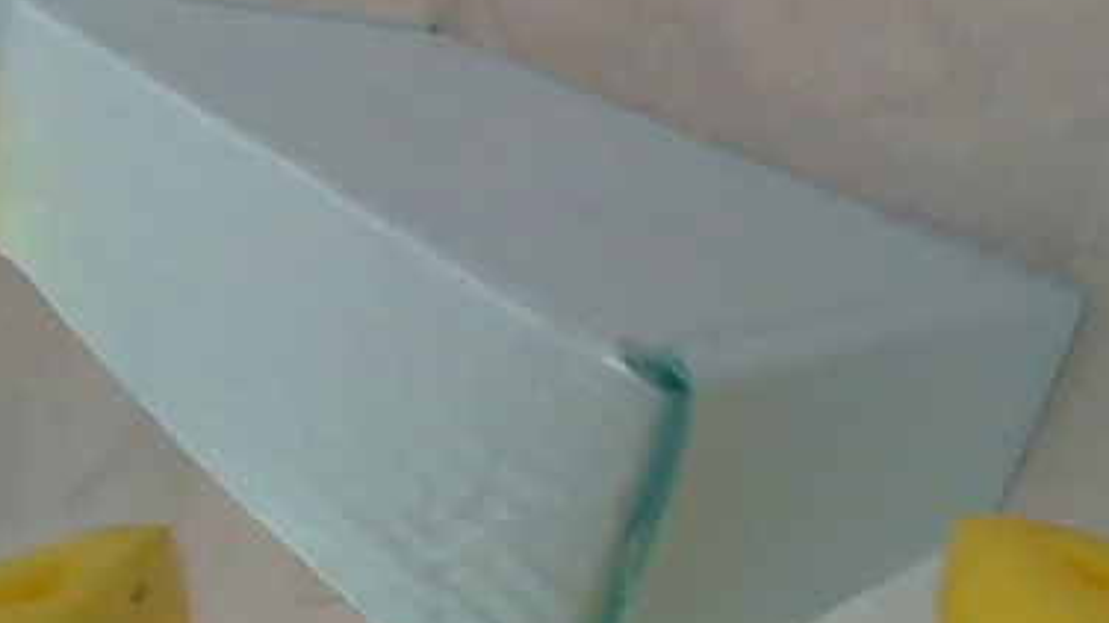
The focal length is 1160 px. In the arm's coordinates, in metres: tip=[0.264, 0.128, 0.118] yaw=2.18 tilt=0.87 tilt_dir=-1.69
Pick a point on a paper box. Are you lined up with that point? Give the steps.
Paper box: pixel (597, 394)
Going straight down, the gripper lands at: (656, 549)
Error right in the image ≈ -0.002 m
Error up in the image ≈ 0.014 m
Image right, in the arm's axes = (cos(yaw), sin(yaw)) = (cos(2.18), sin(2.18)) = (-0.572, 0.820)
Image up, in the arm's axes = (-sin(yaw), cos(yaw)) = (-0.820, -0.572)
Move = error right × image right + error up × image up = -0.002 × (-0.572, 0.820) + 0.014 × (-0.820, -0.572) = (-0.010, -0.010) m
Target = tip + move = (0.264, 0.128) + (-0.010, -0.010) = (0.254, 0.118) m
Length of the move = √((-0.010)² + (-0.010)²) = 0.014 m
Lined up (within 0.02 m)? 0.014 < 0.02, so yes
